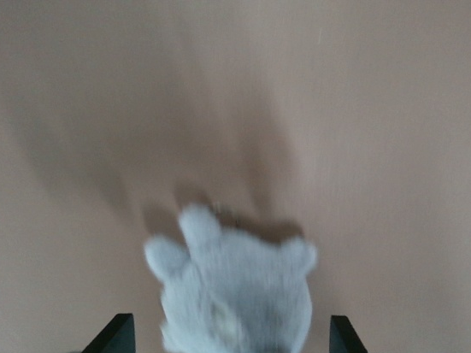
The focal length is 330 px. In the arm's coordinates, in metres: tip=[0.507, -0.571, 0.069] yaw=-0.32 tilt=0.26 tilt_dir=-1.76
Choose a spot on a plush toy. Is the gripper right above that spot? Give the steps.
Plush toy: at (236, 301)
Spot straight below the gripper: (233, 288)
Offset right in the picture ≈ 0.002 m
Offset up in the picture ≈ -0.008 m
Picture right, in the arm's axes = (cos(yaw), sin(yaw)) = (cos(-0.32), sin(-0.32)) = (0.949, -0.315)
Picture up, in the arm's axes = (-sin(yaw), cos(yaw)) = (0.315, 0.949)
Move = offset right × picture right + offset up × picture up = 0.002 × (0.949, -0.315) + (-0.008) × (0.315, 0.949) = (-0.001, -0.008) m
Target = tip + move = (0.507, -0.571) + (-0.001, -0.008) = (0.506, -0.579) m
Length of the move = √((-0.001)² + (-0.008)²) = 0.008 m
Lined up (within 0.02 m)? 0.008 < 0.02, so yes
